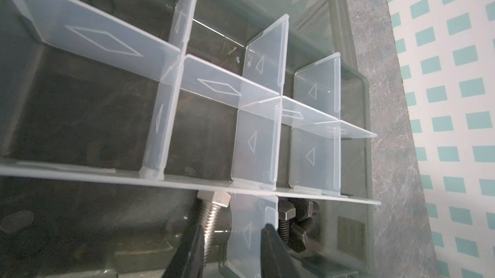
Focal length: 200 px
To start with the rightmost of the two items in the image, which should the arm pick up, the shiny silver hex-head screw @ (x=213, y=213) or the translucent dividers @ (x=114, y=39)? the shiny silver hex-head screw
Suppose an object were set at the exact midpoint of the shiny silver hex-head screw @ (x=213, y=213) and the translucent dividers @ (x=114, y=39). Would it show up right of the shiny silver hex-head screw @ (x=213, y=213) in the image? no
